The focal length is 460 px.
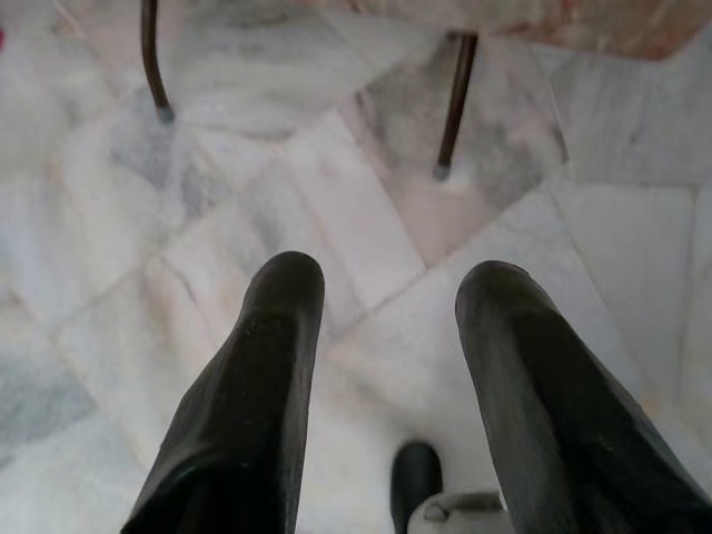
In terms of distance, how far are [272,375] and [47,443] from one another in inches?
30.71

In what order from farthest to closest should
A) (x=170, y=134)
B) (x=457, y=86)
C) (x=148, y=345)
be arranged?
1. (x=170, y=134)
2. (x=148, y=345)
3. (x=457, y=86)

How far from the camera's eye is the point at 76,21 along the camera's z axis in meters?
0.837

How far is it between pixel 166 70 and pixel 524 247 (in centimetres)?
68.3

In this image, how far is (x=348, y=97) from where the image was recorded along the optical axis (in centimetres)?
76.2

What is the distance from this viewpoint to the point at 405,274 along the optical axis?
68.6 cm

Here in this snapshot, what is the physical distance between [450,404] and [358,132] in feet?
1.469

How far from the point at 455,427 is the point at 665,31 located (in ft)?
1.727

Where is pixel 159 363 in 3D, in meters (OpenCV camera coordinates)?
(-0.301, 0.147, 0.671)

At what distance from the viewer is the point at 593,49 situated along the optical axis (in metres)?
0.484

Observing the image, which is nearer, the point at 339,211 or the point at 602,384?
the point at 602,384

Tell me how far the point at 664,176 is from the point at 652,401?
35.3cm

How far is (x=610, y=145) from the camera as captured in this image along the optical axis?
732 mm

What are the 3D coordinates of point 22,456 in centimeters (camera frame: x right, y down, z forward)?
(-49.1, 27.9, 65.0)

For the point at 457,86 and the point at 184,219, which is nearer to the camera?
the point at 457,86

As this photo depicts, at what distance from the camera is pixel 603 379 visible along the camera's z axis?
0.065 metres

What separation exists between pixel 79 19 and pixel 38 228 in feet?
1.361

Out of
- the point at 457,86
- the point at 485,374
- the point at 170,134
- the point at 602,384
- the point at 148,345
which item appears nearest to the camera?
the point at 602,384

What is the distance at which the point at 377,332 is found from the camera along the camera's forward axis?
0.668 metres

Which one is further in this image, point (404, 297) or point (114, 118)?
point (114, 118)

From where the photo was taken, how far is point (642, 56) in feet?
1.572

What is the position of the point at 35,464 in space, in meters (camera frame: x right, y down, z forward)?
(-0.471, 0.289, 0.647)

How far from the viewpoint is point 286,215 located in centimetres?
71.4
